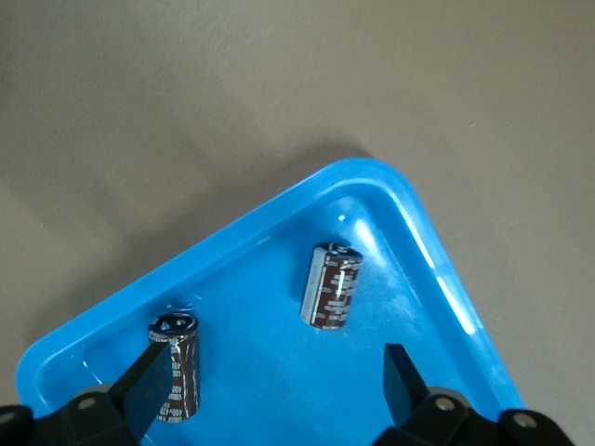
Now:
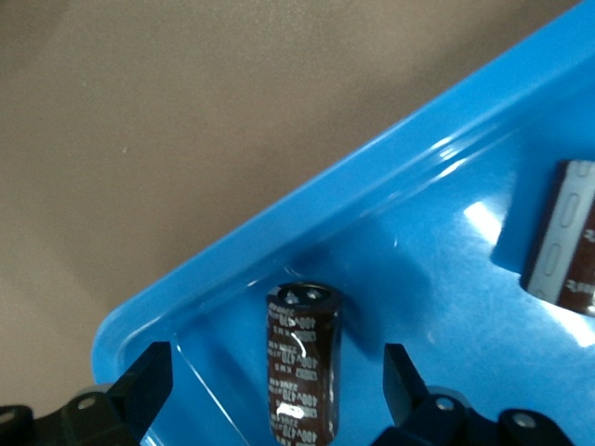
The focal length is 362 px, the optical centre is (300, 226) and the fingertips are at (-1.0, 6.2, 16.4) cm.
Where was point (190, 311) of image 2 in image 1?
[96, 336]
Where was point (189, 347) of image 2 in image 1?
[92, 361]
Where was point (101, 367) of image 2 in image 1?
[24, 383]
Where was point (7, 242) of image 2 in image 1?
out of view
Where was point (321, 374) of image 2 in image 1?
[184, 372]
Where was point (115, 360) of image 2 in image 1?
[36, 376]
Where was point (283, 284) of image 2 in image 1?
[160, 316]
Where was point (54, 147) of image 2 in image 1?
out of view
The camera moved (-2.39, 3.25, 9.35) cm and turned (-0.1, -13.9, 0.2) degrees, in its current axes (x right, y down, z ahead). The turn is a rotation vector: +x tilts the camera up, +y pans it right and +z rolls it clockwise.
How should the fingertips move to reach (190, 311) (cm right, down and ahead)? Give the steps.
Match in image 1: (96, 336)
Lens distortion: small, but there's too little parallax to triangulate reliably
Depth by eye ≈ 14.8 cm
Right of the camera = (x − centre x) × depth / focal length = (190 − 300) × 14.8 / 362 = -4.5 cm
Down from the camera = (y − centre y) × depth / focal length = (311 − 226) × 14.8 / 362 = 3.5 cm
Offset = (right, down, depth) − fingertips = (-4.5, 3.5, 14.8) − (-1.0, 6.2, 16.4) = (-3.5, -2.7, -1.6) cm
Between the fingers? no
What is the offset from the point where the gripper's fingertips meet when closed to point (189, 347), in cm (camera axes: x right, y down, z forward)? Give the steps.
Match in image 1: (92, 361)
Lens distortion: small
Without the rotation = (92, 361) rotated by (0.1, 13.9, -0.2) degrees = (197, 348)
Disparity in x = 197 − 189 = 8 px, too small to triangulate
Depth by eye ≈ 17.1 cm
Right of the camera = (x − centre x) × depth / focal length = (189 − 300) × 17.1 / 362 = -5.2 cm
Down from the camera = (y − centre y) × depth / focal length = (347 − 226) × 17.1 / 362 = 5.7 cm
Offset = (right, down, depth) − fingertips = (-5.2, 5.7, 17.1) − (-1.0, 6.2, 16.4) = (-4.2, -0.5, 0.7) cm
Between the fingers? maybe
